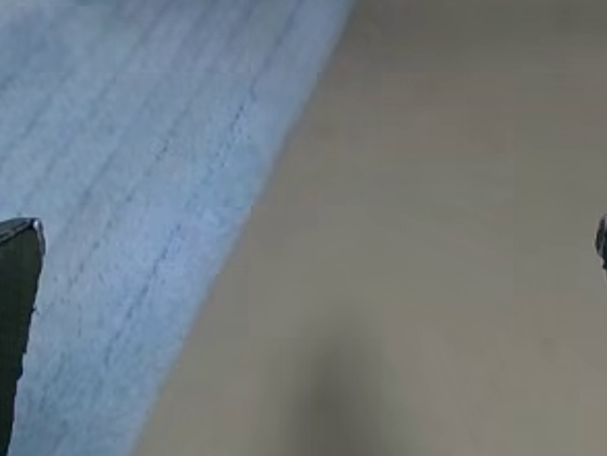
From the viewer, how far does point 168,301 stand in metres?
0.15

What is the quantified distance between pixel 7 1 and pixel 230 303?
108 millimetres

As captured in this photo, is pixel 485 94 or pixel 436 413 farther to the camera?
pixel 485 94

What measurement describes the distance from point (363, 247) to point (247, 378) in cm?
3.8

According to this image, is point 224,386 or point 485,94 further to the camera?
point 485,94

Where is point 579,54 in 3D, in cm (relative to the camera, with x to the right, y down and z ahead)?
(7.1, -4.5, 21.3)

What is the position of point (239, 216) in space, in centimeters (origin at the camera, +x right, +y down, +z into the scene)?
(-1.3, -0.2, 16.8)

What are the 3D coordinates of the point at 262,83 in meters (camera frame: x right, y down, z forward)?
(-0.010, -0.034, 0.193)

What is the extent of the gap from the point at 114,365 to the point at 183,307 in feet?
0.06

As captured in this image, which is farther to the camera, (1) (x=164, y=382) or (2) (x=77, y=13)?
(2) (x=77, y=13)

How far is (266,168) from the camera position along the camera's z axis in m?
0.18

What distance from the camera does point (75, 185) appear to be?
0.17 metres

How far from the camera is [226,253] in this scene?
0.16m

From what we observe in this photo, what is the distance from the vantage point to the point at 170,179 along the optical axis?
0.17 metres

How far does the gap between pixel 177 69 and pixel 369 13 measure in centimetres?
5.8

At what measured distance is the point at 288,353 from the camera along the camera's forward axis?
150mm

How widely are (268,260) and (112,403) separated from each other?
41 millimetres

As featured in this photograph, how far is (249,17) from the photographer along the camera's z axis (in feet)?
0.68

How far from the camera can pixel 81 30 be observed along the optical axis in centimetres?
20.0

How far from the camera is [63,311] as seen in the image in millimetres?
149

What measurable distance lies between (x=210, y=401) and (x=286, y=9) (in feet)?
0.37
